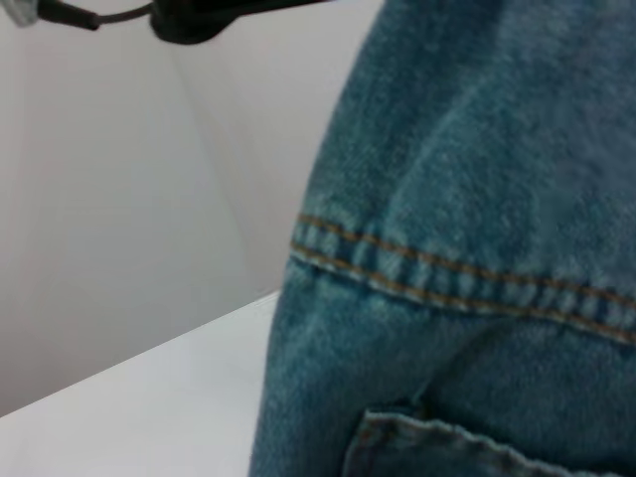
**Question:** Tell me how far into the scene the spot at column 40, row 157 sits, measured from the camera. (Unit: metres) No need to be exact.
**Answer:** Around 1.16 metres

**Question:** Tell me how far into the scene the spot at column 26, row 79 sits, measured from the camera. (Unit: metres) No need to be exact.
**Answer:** Around 1.11 metres

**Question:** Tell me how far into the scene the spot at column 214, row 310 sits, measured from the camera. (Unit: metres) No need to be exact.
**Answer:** Around 1.42 metres

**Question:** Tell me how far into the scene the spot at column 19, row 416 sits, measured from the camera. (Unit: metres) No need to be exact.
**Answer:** Around 0.62 metres

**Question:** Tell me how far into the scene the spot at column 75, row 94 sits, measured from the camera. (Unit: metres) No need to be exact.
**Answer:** Around 1.16 metres

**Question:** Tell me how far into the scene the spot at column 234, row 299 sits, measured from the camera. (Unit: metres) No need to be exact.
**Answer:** Around 1.44 metres

